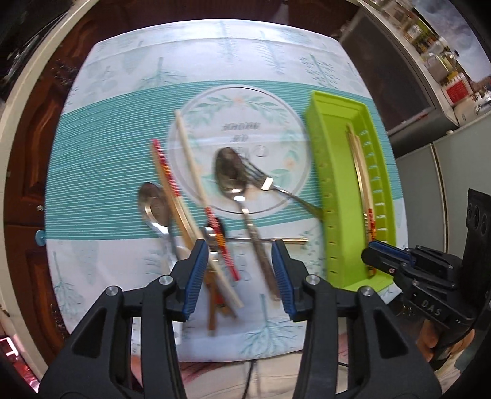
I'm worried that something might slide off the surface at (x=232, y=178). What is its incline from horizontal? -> approx. 21°
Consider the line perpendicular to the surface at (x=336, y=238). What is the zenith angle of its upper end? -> approx. 86°
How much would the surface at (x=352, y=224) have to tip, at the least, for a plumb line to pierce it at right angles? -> approx. 0°
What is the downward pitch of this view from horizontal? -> approx. 77°
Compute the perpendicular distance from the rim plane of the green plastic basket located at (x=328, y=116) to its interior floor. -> approx. 4.5 centimetres
